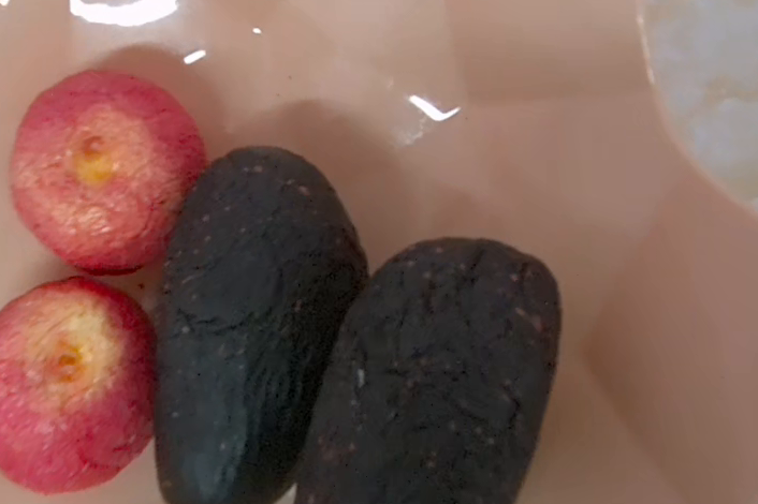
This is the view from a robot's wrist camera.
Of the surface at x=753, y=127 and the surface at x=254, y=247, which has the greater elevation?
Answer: the surface at x=254, y=247
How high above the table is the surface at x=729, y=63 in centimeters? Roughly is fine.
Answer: 0 cm
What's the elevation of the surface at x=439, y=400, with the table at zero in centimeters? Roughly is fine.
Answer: 6 cm
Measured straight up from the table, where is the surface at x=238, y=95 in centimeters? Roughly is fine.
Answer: 2 cm
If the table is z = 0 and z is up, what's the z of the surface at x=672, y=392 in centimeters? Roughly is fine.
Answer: 5 cm
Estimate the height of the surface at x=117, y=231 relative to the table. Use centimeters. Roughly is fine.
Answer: 5 cm
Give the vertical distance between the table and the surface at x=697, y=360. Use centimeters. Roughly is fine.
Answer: 5 cm
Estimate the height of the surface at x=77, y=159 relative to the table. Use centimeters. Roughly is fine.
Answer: 6 cm
